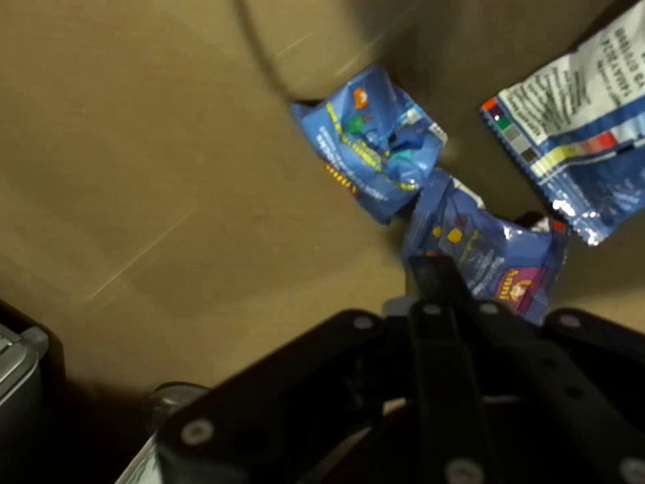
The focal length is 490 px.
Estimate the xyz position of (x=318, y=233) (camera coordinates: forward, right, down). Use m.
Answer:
(0.267, -0.002, -0.005)

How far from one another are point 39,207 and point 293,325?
206 millimetres

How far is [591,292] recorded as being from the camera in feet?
0.712

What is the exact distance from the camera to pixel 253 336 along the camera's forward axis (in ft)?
1.181

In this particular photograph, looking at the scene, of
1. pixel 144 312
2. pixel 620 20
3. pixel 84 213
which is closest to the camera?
pixel 620 20

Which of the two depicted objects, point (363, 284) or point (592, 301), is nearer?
point (592, 301)

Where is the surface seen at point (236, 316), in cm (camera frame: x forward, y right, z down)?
(35.3, -6.1, 5.3)

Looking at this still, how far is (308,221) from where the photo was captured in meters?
0.264

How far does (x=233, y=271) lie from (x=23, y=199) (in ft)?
0.580

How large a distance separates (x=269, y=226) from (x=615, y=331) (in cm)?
19.4

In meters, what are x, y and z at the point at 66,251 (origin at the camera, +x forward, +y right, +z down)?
(0.395, -0.199, 0.007)

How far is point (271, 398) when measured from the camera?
95mm

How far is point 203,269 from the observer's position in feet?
1.089

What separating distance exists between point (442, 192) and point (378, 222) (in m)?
0.046

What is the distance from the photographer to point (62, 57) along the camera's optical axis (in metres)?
0.265

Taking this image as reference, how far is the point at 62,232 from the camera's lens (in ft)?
1.242

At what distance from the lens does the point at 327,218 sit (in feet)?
0.842

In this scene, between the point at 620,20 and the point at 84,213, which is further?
the point at 84,213

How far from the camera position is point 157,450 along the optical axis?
0.273 feet

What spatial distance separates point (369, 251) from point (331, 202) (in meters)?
0.034

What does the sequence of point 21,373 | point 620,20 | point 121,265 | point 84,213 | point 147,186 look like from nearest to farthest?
point 620,20 < point 147,186 < point 84,213 < point 121,265 < point 21,373

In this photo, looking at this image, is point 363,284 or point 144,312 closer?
point 363,284

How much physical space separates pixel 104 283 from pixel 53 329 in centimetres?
15.3
